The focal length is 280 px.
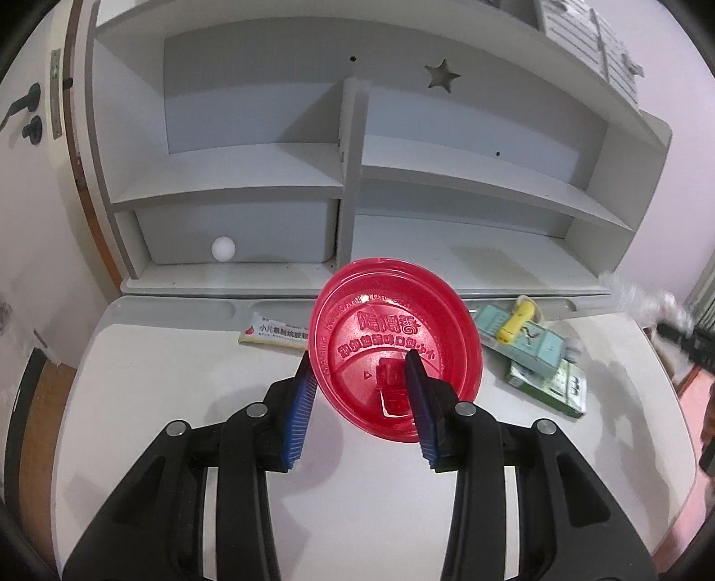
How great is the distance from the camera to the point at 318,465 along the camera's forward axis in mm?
158

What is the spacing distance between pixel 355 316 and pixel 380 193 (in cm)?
30.2

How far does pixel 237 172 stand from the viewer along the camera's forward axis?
0.781 ft

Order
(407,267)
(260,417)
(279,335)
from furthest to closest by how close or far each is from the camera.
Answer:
(279,335)
(407,267)
(260,417)

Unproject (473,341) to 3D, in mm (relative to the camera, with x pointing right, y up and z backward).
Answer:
(60, -26, -133)

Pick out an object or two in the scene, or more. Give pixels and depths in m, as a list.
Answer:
- round red plastic lid (402, 330): 0.139 m
- white desk (177, 380): 0.187 m
- white-knobbed drawer (222, 248): 0.270 m

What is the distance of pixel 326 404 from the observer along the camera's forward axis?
7.66 inches

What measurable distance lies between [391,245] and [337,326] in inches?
9.45

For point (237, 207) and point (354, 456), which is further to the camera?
point (237, 207)

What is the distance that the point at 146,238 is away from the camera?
247 mm

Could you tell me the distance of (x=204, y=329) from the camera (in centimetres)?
22.9

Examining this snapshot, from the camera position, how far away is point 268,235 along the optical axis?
274 mm

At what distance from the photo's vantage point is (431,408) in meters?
0.080

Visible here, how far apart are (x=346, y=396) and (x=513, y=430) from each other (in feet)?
0.230

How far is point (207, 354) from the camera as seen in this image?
21.1 cm

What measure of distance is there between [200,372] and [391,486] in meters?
0.172

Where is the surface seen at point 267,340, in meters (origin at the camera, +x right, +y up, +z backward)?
(-0.078, -0.043, -0.229)

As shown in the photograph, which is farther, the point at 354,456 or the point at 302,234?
the point at 302,234
